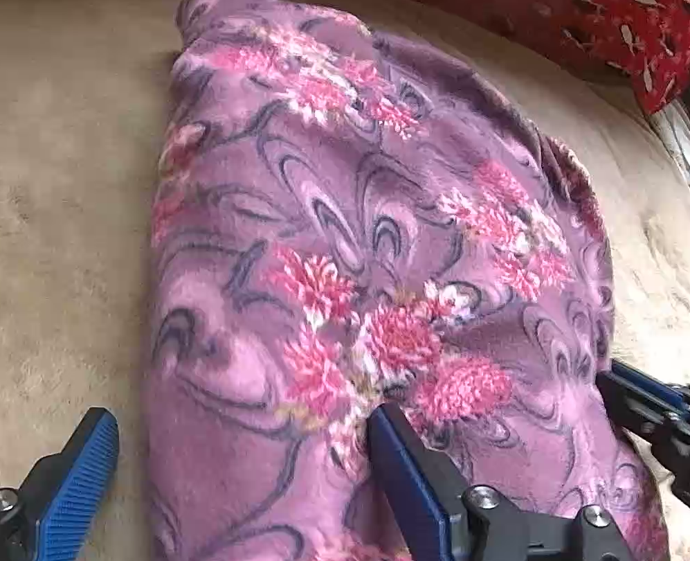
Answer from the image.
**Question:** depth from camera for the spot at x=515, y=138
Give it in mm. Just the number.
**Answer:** 185

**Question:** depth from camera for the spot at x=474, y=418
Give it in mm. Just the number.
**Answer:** 114

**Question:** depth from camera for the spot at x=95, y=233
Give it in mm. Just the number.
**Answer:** 137

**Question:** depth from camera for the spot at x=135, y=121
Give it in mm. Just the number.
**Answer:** 168

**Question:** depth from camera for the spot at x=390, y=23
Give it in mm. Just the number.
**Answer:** 310

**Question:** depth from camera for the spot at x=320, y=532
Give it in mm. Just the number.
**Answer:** 87

